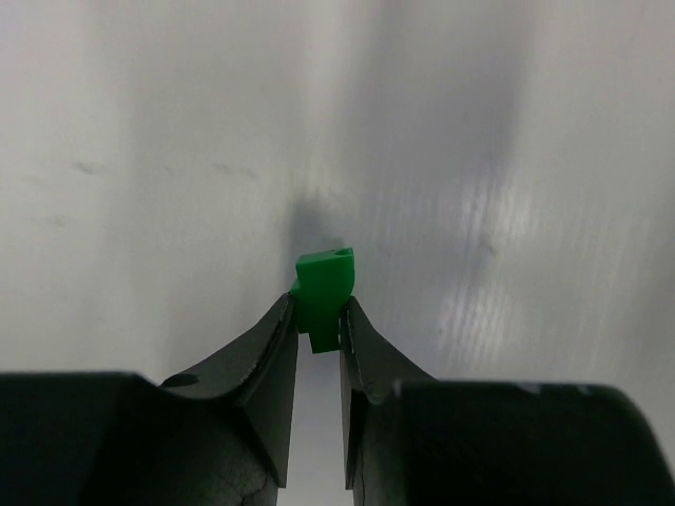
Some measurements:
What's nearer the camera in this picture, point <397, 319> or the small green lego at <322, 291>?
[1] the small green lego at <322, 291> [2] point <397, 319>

[1]

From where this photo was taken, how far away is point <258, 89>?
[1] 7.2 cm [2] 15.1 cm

[2]

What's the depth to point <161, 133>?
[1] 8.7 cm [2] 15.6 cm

[2]

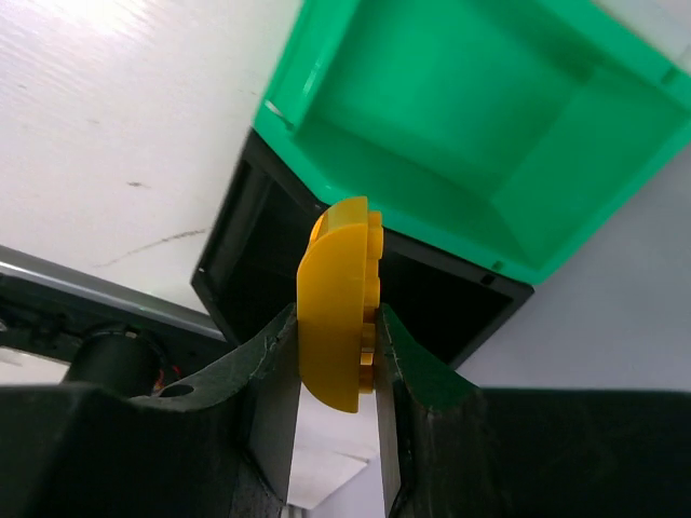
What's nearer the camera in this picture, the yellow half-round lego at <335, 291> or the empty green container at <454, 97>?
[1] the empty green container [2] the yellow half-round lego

[2]

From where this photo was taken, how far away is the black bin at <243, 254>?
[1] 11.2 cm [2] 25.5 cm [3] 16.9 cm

[2]

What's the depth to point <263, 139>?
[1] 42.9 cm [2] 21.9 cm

[2]

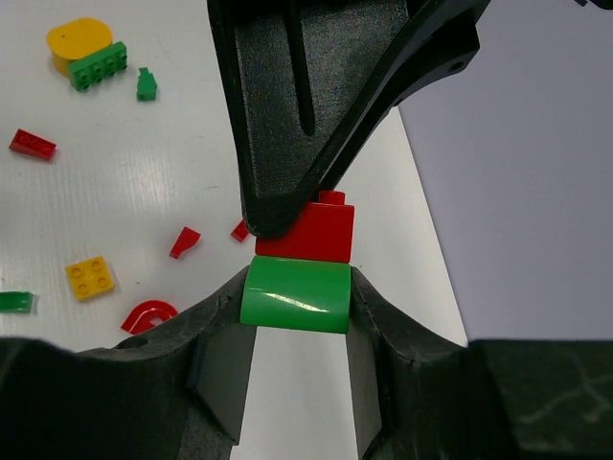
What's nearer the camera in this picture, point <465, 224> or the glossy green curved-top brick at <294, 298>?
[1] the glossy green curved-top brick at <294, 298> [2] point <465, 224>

[1]

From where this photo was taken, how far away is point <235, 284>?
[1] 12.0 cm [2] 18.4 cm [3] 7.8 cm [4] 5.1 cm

[1]

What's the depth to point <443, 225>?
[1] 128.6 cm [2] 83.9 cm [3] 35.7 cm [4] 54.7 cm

[4]

